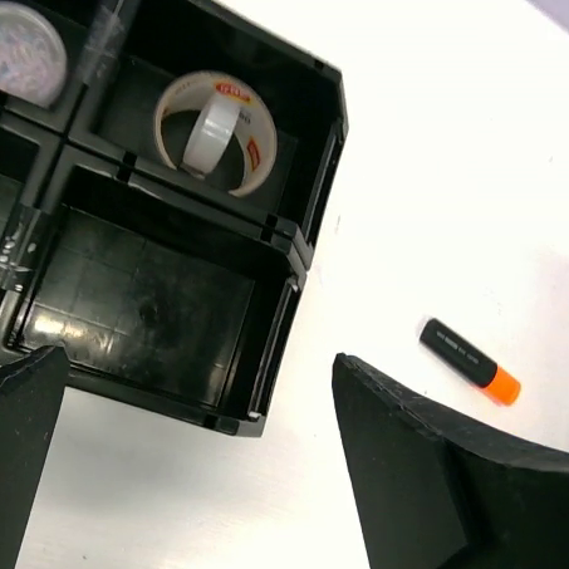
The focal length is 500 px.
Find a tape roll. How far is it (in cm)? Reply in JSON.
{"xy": [214, 126], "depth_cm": 31.5}
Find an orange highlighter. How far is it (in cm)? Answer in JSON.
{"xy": [471, 363], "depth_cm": 41.4}
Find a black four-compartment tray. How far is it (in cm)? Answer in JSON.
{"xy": [108, 256], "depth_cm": 33.6}
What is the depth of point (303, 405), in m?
0.375
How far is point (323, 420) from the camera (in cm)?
38.0
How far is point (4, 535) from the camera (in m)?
0.109
